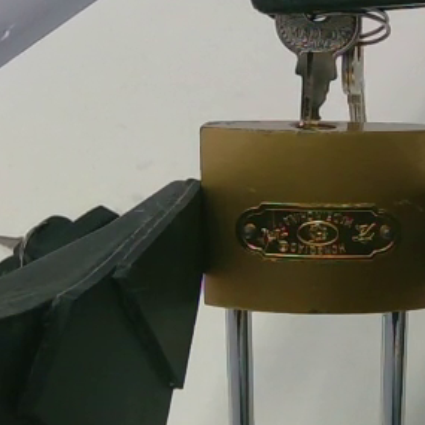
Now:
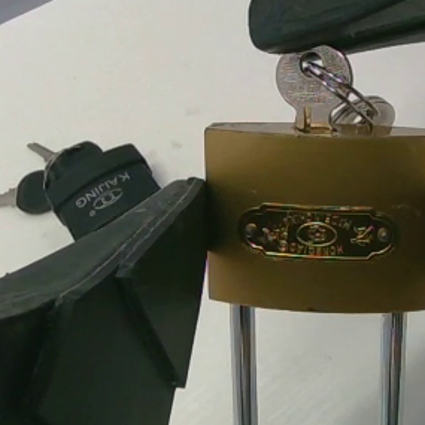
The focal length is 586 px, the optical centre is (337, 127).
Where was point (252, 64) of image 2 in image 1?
[187, 111]
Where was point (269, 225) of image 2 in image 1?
moved
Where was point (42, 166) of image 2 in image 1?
[9, 252]
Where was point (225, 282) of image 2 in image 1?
moved
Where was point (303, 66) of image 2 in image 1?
moved
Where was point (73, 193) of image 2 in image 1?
hidden
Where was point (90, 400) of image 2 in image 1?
on the gripper
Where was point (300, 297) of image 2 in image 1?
moved
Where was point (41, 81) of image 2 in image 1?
out of view
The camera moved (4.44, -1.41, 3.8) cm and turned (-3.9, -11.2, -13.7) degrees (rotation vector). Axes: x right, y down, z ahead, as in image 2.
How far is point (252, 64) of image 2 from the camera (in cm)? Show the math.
Same point in image 1: (187, 111)
Lens distortion: small
Corrected for the turn = (187, 111) rotated by (3.9, 11.2, 13.7) degrees = (316, 51)
Disparity in x = 316 - 252 = 64 px
Pixels from centre = 316 - 337 = -21 px
Depth = (focal length * move right - pixels from centre * move ahead) / disparity = (586 * 4.44 - (-21) * 3.8) / 64 = (2601.84 - (-79.8)) / 64 = 2681.64 / 64 = 41.9 cm
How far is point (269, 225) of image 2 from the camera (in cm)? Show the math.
Same point in image 1: it moved, so can't triangulate
Estimated depth ≈ 13.9 cm
